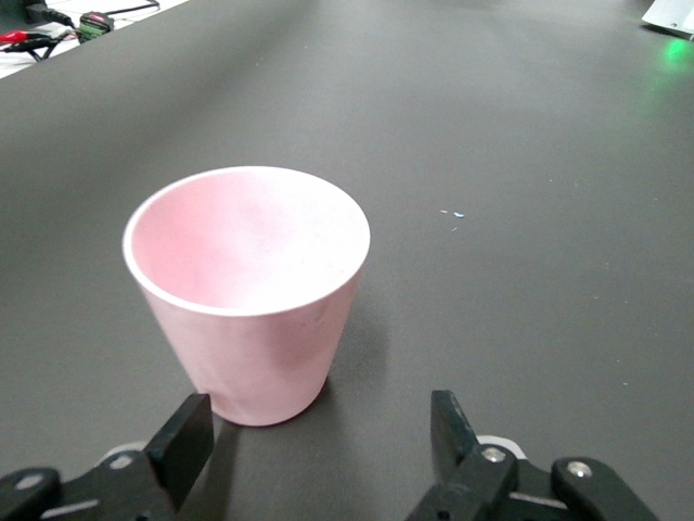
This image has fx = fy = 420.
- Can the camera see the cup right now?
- Yes.
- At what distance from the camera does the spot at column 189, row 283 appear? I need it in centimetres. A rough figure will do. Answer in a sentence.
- Seen from the camera, the spot at column 189, row 283 lies at a depth of 16 cm.
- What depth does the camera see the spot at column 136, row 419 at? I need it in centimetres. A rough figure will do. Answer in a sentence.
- Measured from the camera, the spot at column 136, row 419 is 17 cm away.
